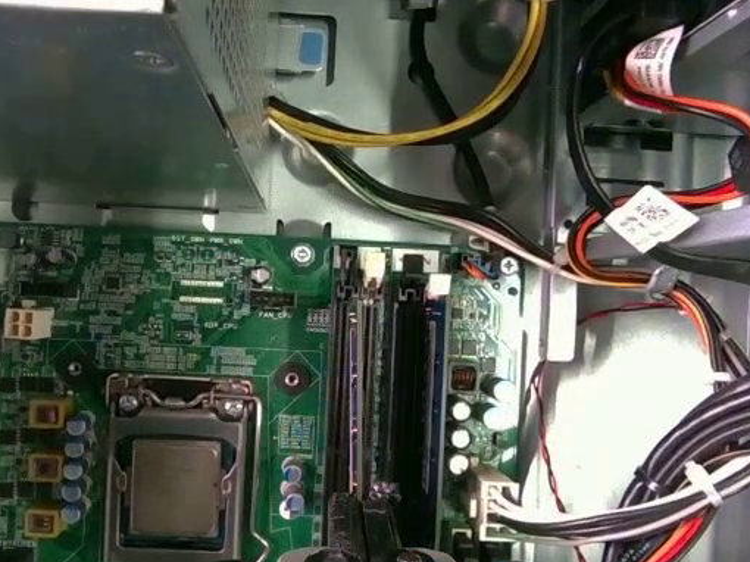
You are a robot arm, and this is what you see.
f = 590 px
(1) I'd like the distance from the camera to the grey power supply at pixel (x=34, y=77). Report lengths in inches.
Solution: Looks like 3.3 inches.
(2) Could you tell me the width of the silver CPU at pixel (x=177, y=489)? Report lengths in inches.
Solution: 1.2 inches or so.
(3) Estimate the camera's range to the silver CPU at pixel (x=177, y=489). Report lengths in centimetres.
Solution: It's 19.5 centimetres away.
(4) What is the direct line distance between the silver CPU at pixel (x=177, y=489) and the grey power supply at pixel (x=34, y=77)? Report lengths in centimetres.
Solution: Best guess: 14.9 centimetres.
